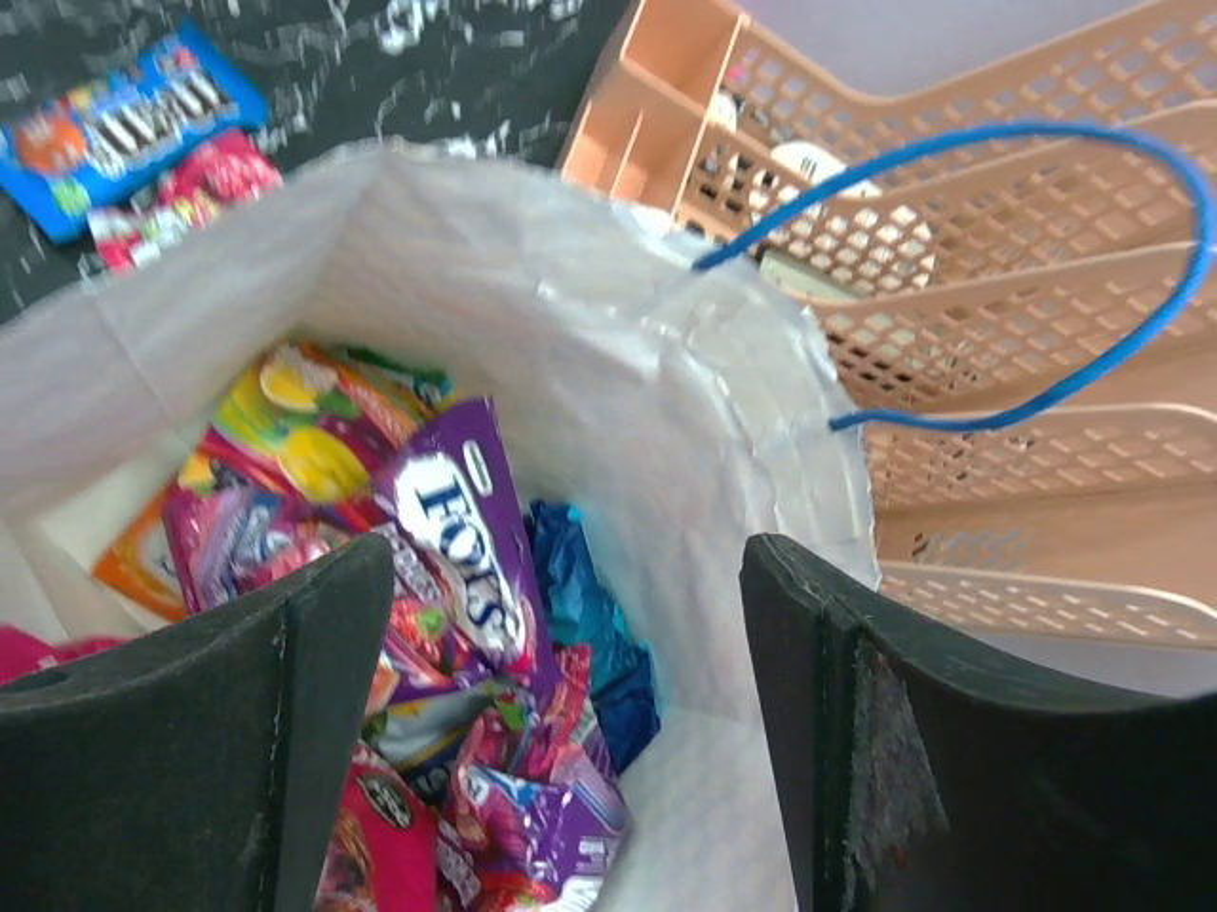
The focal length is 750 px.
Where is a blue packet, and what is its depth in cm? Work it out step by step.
Pixel: (99, 141)
Opposite edges: (12, 197), (230, 65)
Span in the image = √((230 - 12)² + (197 - 65)²) = 255 px
True span ≈ 13.2 cm
Depth = focal length · true span / span in the image = 750 · 13.2 / 255 = 38.8 cm
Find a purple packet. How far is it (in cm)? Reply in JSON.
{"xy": [445, 494], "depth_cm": 31.6}
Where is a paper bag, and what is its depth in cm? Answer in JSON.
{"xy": [666, 394], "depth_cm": 30.3}
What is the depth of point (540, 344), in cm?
29.9
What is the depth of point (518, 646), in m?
0.326
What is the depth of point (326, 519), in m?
0.305
